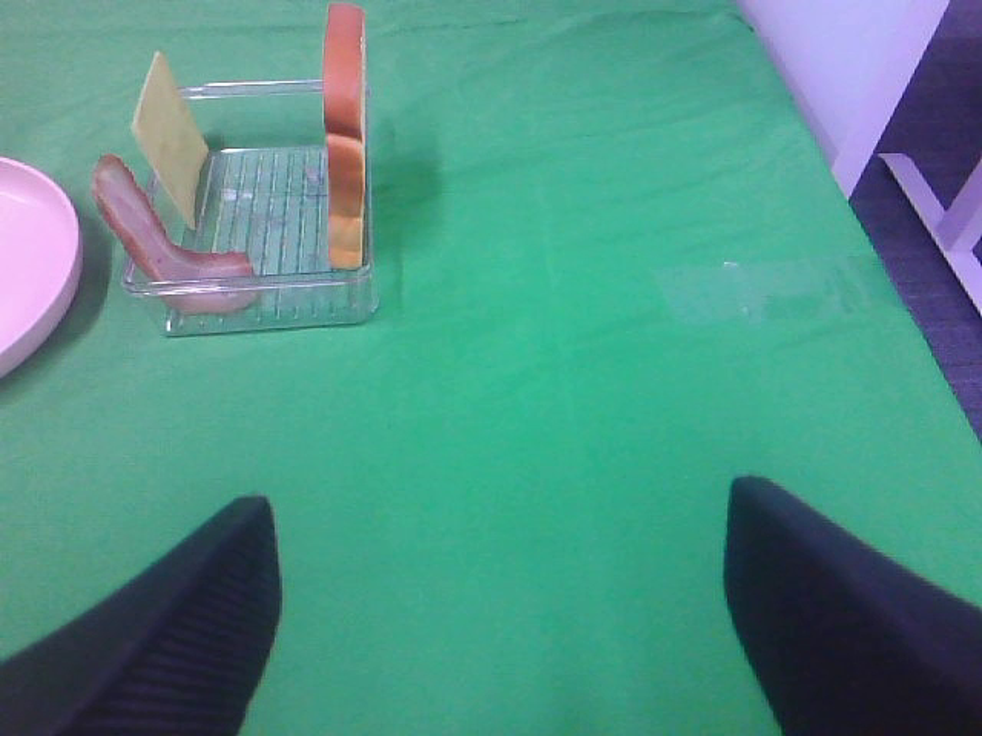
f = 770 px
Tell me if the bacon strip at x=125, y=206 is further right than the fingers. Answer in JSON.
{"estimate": false}
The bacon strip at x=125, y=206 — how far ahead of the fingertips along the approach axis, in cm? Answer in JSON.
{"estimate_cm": 31.8}
